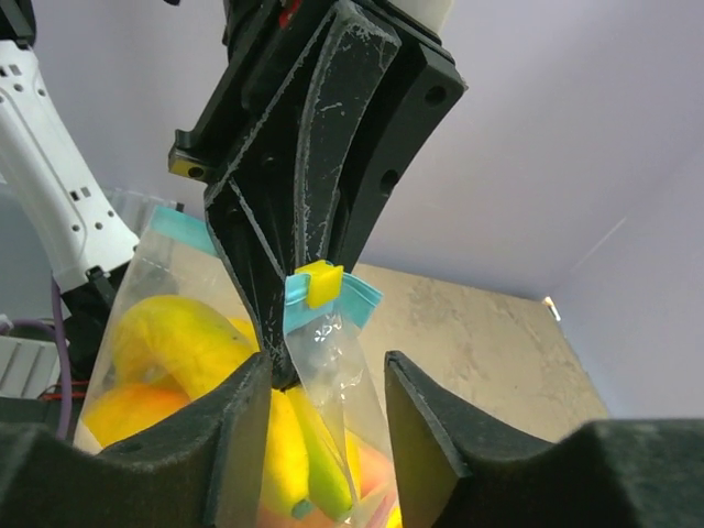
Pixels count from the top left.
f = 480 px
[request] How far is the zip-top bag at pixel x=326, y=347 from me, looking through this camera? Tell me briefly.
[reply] The camera is 6.0 in from the zip-top bag at pixel x=326, y=347.
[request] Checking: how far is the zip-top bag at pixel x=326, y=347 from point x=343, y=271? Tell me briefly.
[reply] About 1.2 in apart.
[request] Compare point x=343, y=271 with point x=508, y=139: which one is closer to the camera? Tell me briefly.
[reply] Going with point x=343, y=271.
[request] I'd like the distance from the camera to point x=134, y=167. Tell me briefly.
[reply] The camera is 26.0 in from point x=134, y=167.
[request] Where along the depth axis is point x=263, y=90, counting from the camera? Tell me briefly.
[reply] 6.3 in from the camera.
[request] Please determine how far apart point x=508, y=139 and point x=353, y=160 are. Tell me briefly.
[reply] Around 24.6 in, point to point.
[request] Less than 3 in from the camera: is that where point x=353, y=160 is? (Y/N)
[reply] N
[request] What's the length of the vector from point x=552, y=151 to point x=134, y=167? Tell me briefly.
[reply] The distance is about 24.6 in.
